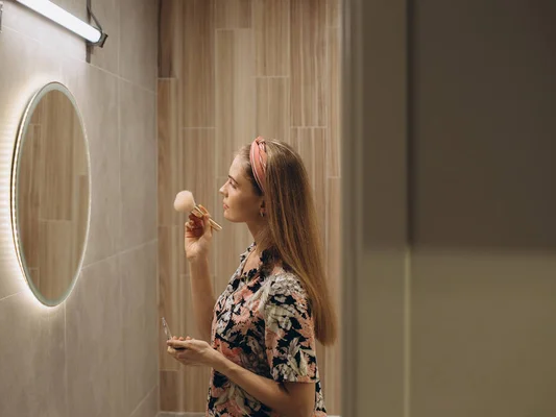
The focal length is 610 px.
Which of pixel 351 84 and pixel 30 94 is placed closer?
pixel 351 84

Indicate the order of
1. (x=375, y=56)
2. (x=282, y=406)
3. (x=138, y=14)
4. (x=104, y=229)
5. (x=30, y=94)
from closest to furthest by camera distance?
(x=375, y=56)
(x=282, y=406)
(x=30, y=94)
(x=104, y=229)
(x=138, y=14)

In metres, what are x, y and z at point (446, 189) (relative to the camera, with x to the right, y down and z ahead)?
(0.15, -0.02, 0.54)

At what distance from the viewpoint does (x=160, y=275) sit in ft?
10.5

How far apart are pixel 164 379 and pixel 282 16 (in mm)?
1992

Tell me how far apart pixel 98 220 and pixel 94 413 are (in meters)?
0.73

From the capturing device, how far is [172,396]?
3209 millimetres

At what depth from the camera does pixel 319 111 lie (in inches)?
123

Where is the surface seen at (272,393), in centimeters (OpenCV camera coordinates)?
(-1, 43, 142)

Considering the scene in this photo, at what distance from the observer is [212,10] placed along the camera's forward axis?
314 cm

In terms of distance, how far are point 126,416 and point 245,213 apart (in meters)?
1.53

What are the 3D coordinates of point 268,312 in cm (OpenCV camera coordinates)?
(-2, 24, 141)

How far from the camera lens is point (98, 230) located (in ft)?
7.62

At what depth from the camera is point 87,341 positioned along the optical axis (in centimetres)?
222

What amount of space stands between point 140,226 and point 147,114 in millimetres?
566

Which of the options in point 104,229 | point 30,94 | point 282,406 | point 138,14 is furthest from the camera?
point 138,14

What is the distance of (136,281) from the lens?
2827 mm

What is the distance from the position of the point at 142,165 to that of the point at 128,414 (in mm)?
1149

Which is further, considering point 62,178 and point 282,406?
point 62,178

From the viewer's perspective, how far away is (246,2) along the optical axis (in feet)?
10.3

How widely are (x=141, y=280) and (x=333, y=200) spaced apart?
104 cm

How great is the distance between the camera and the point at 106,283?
7.94ft

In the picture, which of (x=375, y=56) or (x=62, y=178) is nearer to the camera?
(x=375, y=56)
